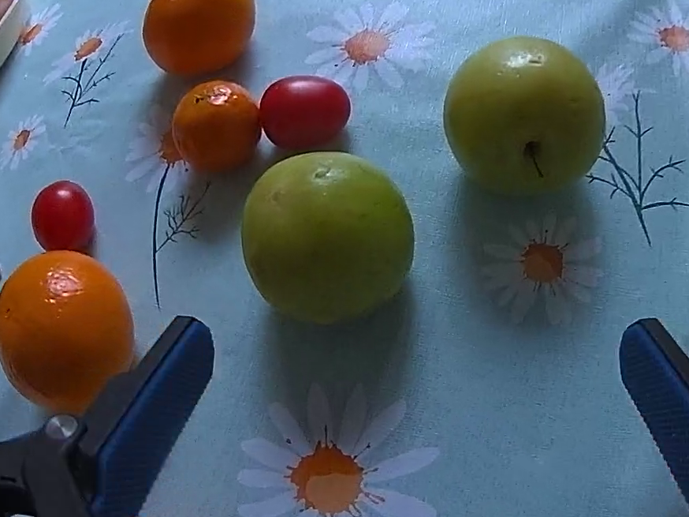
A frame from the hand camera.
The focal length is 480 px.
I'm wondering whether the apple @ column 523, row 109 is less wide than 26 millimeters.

No

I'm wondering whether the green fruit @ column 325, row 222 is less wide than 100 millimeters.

Yes

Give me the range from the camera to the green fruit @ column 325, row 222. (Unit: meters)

0.124 meters

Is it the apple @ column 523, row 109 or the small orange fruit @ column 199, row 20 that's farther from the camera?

The small orange fruit

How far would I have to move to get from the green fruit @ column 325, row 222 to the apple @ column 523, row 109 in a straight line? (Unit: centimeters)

6.5 centimeters

